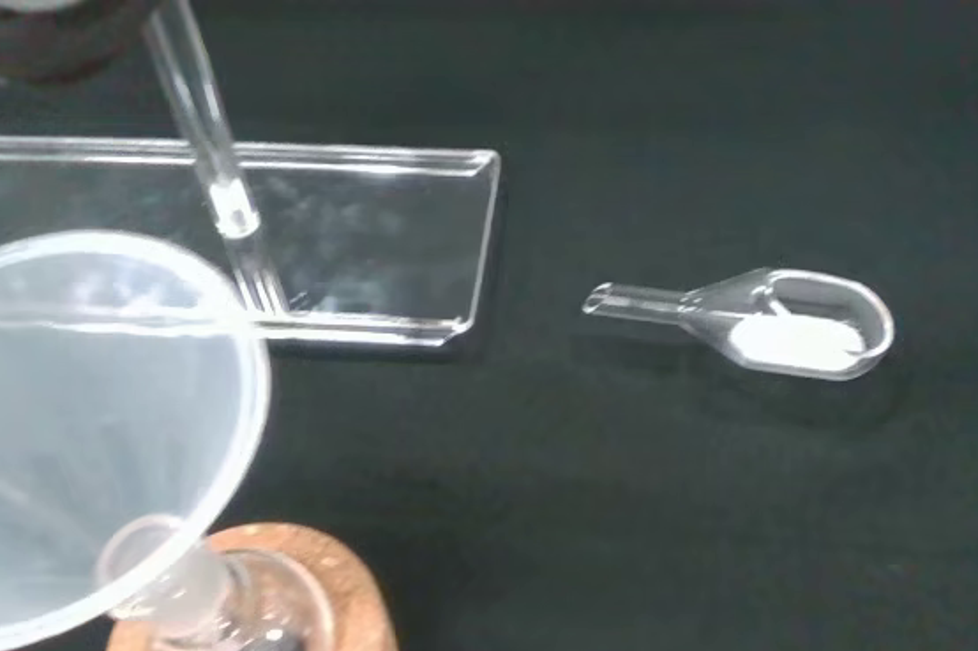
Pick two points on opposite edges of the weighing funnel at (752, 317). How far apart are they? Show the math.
Real size ≈ 10.8 cm
Opposite edges: (588, 295), (893, 336)
Size in pixels = √((893 − 588)² + (336 − 295)²) = 308 px
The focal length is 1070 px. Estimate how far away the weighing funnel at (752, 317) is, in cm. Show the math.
Depth = focal length × real size ÷ size in pixels = 1070 × 10.8 ÷ 308 = 37.5 cm
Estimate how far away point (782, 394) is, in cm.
38.0
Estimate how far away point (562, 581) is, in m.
0.346
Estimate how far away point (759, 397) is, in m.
0.380
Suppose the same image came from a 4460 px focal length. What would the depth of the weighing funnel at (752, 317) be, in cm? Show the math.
Depth = focal length × real size ÷ size in pixels = 4460 × 10.8 ÷ 308 = 156.4 cm
